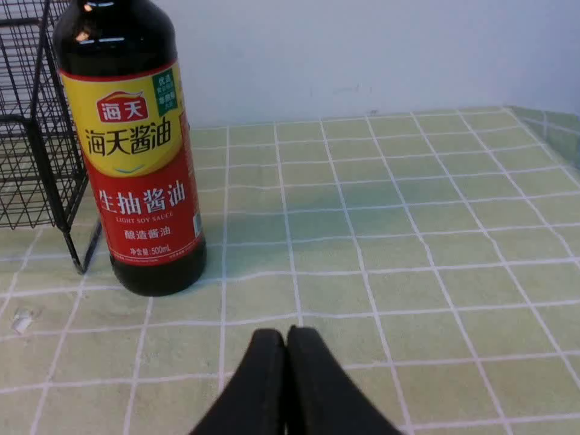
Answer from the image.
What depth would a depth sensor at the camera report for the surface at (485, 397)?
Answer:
29.6 centimetres.
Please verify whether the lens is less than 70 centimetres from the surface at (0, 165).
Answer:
Yep.
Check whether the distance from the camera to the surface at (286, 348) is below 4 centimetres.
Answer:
Nope.
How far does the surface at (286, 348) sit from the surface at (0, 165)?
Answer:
50.7 centimetres.
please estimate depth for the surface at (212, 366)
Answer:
31.9 centimetres.
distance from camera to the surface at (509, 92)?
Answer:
59.4 centimetres.
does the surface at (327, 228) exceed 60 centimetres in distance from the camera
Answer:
Nope.
